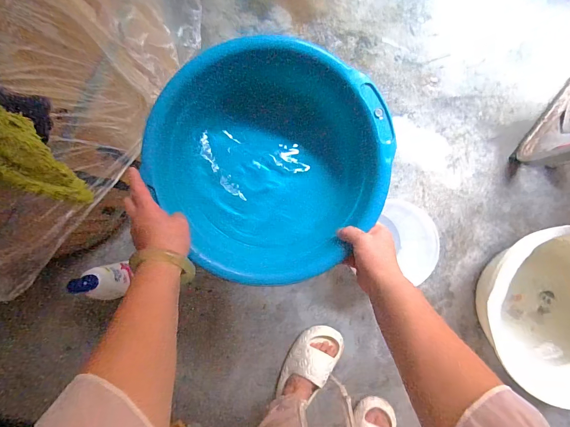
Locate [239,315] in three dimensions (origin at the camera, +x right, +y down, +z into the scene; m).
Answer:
(-0.129, 0.289, 0.869)

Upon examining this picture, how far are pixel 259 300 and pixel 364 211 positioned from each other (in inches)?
20.94

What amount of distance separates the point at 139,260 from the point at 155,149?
15.2 centimetres

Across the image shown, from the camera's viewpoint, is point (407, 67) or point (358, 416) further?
point (407, 67)

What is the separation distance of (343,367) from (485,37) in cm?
108.4

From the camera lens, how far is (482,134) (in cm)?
89.7

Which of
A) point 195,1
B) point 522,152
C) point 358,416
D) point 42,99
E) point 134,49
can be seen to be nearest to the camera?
point 42,99

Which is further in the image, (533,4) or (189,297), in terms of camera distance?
(533,4)

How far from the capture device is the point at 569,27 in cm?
94.0

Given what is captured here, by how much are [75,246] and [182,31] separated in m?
0.60

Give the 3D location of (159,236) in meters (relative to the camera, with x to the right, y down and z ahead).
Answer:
(-0.145, 0.026, 0.353)

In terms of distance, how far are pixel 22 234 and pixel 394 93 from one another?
3.129 feet

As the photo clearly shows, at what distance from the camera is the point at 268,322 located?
865mm

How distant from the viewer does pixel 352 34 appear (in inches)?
37.60

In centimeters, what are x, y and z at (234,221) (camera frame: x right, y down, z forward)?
(-8.6, 1.3, 51.7)

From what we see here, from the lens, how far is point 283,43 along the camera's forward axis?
16.21 inches

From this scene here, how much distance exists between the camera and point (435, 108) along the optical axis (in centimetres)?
91.6

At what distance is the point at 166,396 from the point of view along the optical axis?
27.8cm

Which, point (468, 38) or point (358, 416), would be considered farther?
point (468, 38)

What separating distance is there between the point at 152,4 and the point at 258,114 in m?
0.29

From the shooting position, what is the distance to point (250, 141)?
51.0 centimetres

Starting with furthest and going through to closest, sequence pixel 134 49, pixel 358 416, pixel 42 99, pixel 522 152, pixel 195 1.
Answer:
pixel 522 152 > pixel 358 416 > pixel 195 1 > pixel 134 49 > pixel 42 99

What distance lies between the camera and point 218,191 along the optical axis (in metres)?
0.51
